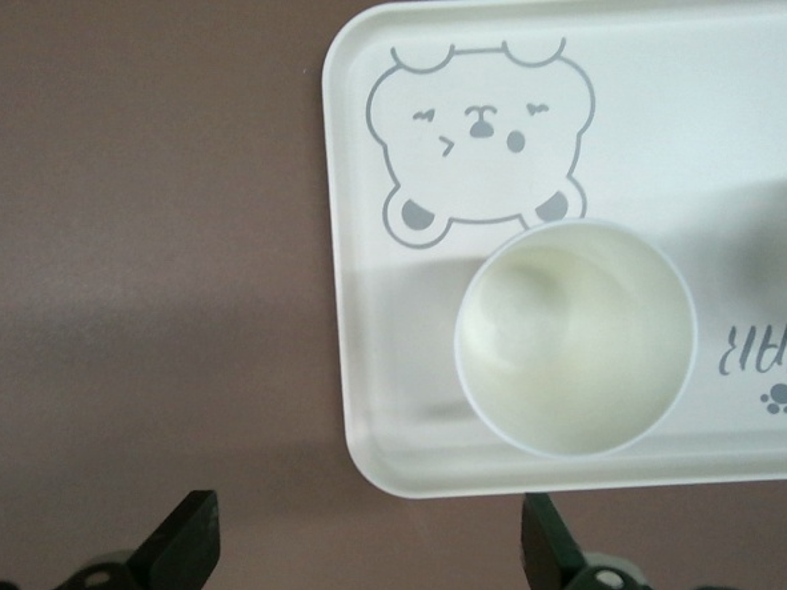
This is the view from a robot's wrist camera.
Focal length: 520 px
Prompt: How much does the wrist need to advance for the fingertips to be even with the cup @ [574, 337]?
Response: 8.3 cm

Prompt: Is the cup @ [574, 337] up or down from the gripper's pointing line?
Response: up

